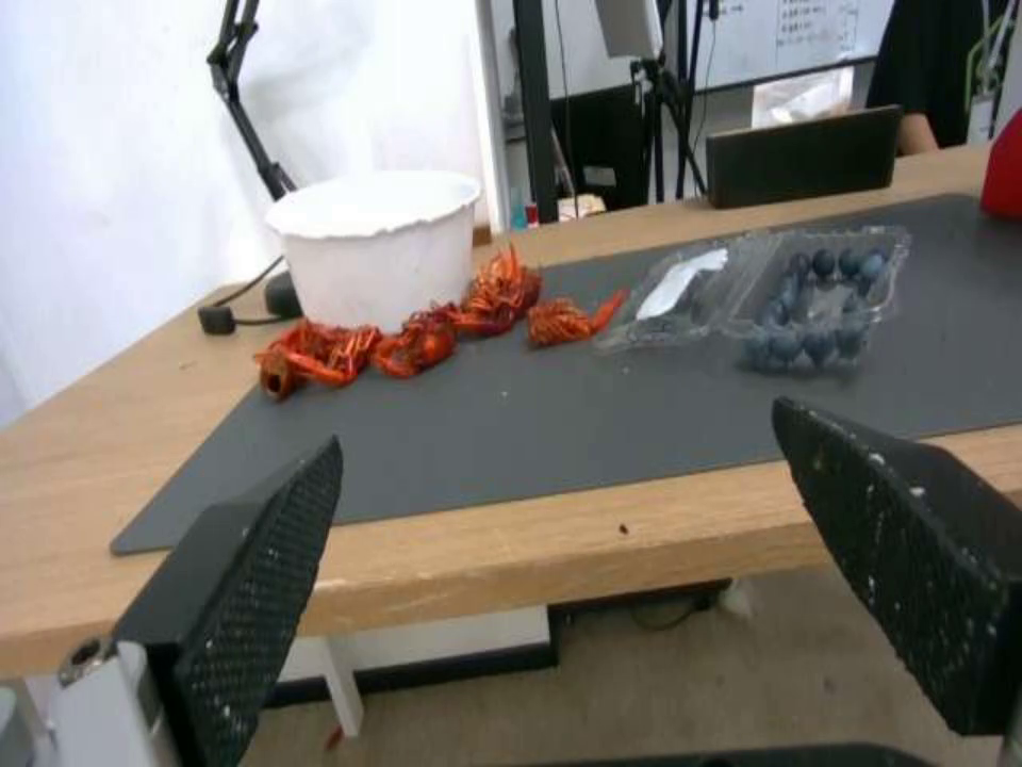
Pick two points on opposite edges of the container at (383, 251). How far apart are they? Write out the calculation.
Physical span ≈ 18.3 cm
Endpoints: (283, 251), (471, 251)
Apparent span = 471 - 283 = 188 px
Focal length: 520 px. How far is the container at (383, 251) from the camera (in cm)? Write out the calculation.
Depth = focal length × physical span / apparent span = 520 × 18.3 / 188 = 50.6 cm
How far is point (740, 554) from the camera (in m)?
0.25
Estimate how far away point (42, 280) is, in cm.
88.2
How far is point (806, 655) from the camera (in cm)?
109.7
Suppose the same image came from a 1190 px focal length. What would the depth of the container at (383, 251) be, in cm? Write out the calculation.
Depth = focal length × physical span / apparent span = 1190 × 18.3 / 188 = 115.8 cm
